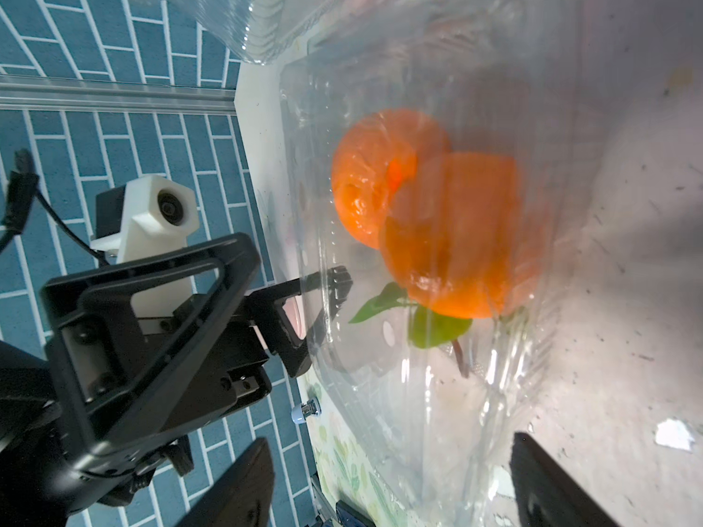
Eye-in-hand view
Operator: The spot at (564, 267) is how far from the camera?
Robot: About 4.7 inches from the camera.
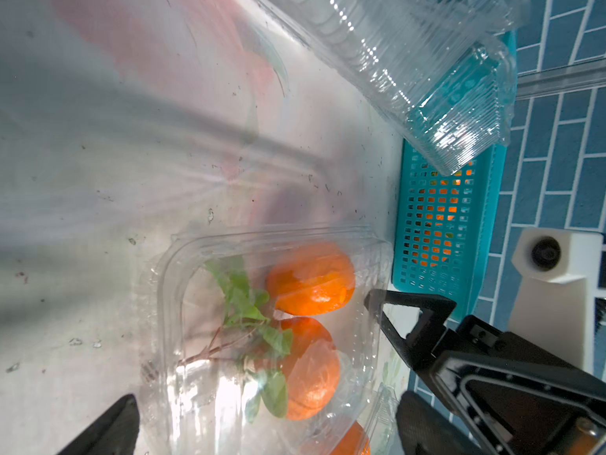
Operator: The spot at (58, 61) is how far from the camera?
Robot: About 3.7 inches from the camera.
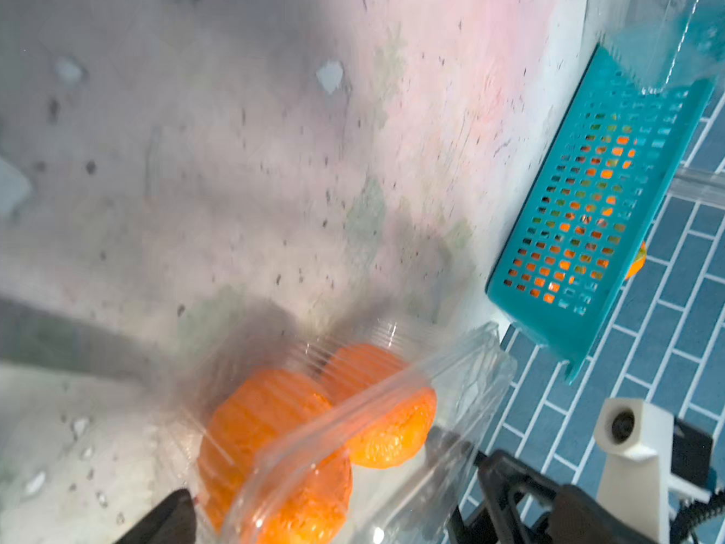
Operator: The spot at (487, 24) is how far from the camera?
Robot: About 7.4 inches from the camera.
